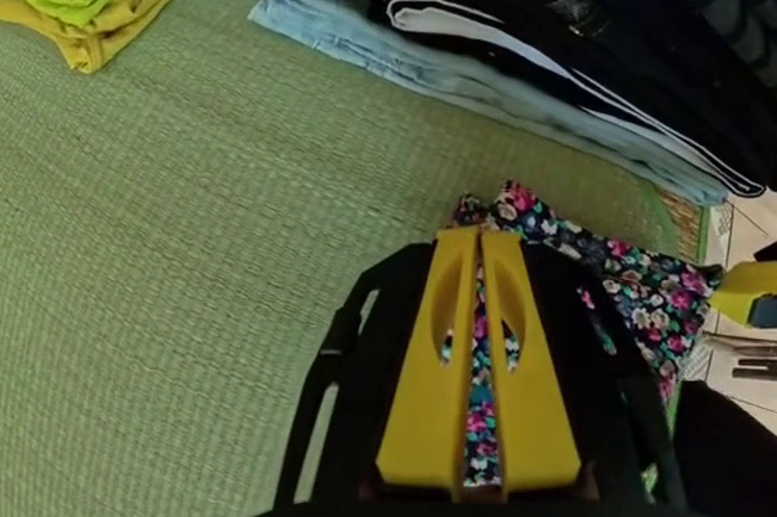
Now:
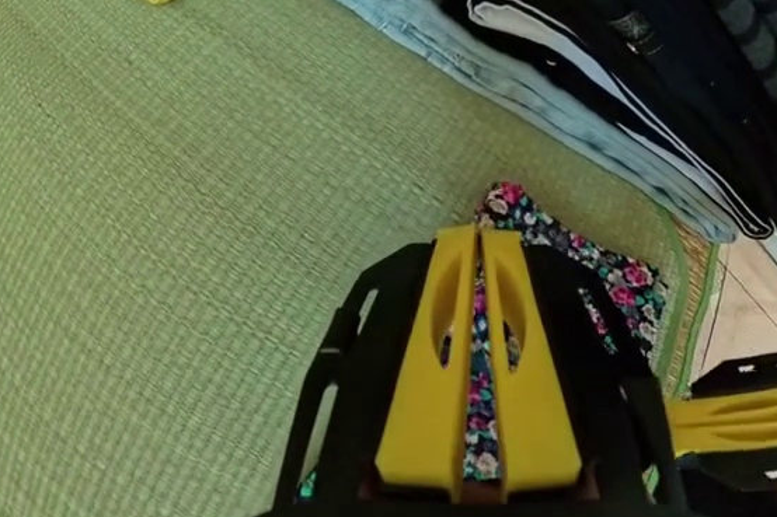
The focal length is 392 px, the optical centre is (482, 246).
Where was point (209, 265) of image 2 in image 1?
[189, 326]
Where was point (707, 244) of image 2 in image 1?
[697, 209]
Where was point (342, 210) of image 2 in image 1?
[303, 249]
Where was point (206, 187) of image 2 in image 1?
[171, 251]
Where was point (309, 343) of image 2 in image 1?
[294, 384]
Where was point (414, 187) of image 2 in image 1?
[371, 210]
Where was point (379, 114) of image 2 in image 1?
[325, 140]
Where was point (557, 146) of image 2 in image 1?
[520, 135]
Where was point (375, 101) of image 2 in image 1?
[319, 127]
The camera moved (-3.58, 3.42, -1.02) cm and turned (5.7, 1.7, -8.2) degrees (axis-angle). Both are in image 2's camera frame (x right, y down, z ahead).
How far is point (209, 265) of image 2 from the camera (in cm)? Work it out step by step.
In image 1: (189, 326)
Lens distortion: too large to triangulate
Estimated depth ~ 22.0 cm
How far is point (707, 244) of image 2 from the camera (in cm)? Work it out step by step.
In image 1: (697, 209)
Lens distortion: too large to triangulate
Estimated depth ~ 41.4 cm
